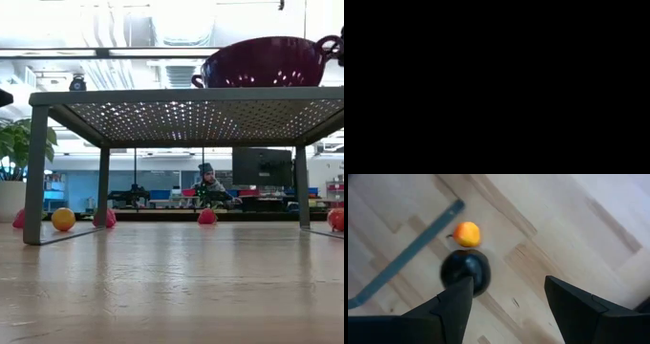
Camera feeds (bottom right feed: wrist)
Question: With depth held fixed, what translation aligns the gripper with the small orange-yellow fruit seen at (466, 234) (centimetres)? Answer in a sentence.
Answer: Getting the TCP in line with the small orange-yellow fruit seen at (466, 234) takes 4.7 centimeters to the left and 2.0 centimeters up.

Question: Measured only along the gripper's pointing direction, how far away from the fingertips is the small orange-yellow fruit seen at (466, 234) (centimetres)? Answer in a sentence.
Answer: Ignoring sideways offset, the small orange-yellow fruit seen at (466, 234) is ahead of the fingertips along the gripper's pointing direction by 7.8 centimeters.

